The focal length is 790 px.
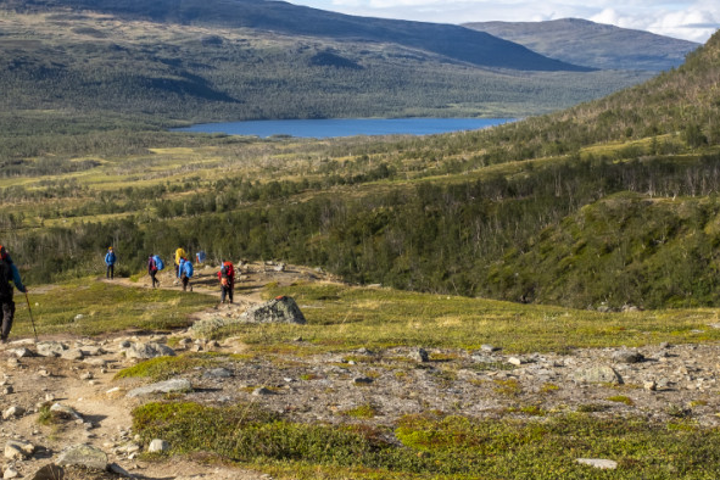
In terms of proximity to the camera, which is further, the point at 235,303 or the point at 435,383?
the point at 235,303

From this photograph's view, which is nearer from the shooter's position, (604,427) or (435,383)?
(604,427)

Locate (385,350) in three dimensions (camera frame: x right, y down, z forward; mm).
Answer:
(752, 3397, 24287)

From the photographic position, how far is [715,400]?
59.6 ft

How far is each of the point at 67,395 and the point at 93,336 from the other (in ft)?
33.8

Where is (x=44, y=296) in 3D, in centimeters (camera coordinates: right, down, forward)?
(-2066, 374, 4987)

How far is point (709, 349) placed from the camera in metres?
23.6

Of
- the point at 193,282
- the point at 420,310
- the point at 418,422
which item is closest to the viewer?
the point at 418,422

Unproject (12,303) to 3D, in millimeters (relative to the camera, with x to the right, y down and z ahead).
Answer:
(-11194, 2079, 24454)

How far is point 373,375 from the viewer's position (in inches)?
794

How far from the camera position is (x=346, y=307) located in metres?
41.6

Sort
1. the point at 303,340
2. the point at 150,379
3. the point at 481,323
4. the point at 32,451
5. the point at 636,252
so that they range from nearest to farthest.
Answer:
the point at 32,451, the point at 150,379, the point at 303,340, the point at 481,323, the point at 636,252

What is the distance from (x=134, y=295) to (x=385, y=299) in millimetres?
15323

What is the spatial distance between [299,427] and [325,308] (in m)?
25.9

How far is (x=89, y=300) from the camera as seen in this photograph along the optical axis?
46.5 m

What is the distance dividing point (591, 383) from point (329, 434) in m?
8.17

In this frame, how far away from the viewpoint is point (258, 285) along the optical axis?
4933 centimetres

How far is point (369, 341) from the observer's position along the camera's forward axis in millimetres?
25938

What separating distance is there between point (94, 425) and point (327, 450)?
16.5ft

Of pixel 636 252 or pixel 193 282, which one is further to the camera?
pixel 636 252

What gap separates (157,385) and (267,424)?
417cm

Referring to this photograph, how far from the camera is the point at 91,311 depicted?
40.7m

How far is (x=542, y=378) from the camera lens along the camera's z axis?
20.4 metres
